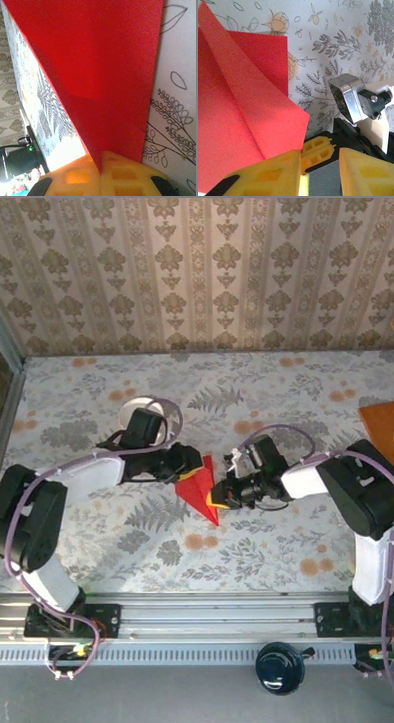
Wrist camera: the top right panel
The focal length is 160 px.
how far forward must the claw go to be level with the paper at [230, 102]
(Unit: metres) 0.038 metres
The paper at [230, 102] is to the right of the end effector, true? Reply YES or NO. NO
